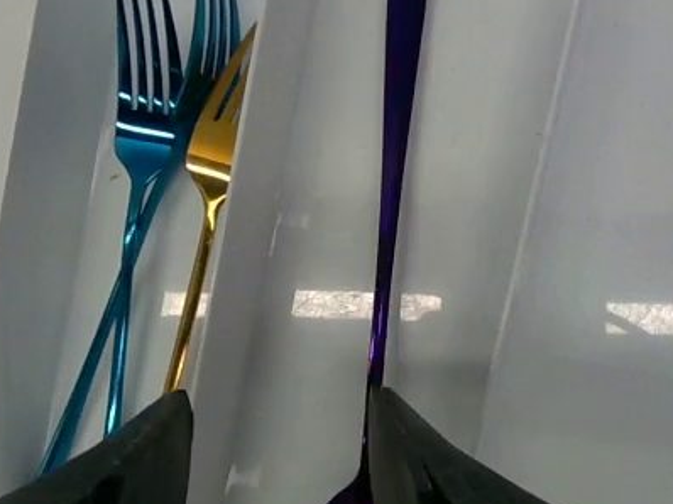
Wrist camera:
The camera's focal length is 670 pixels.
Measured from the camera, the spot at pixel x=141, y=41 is 21.2cm away.
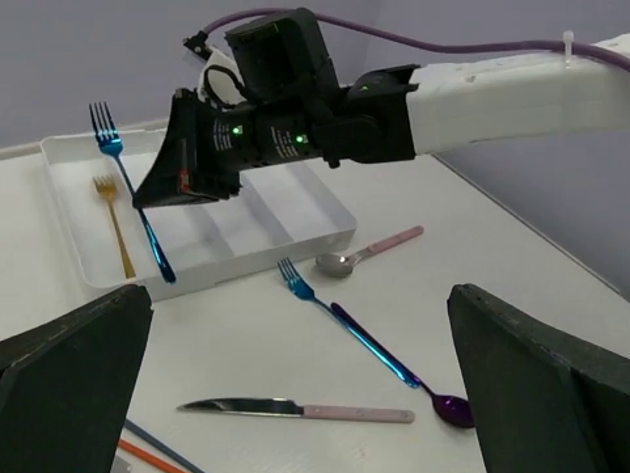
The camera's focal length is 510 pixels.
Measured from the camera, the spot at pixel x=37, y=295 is 52.2cm away.
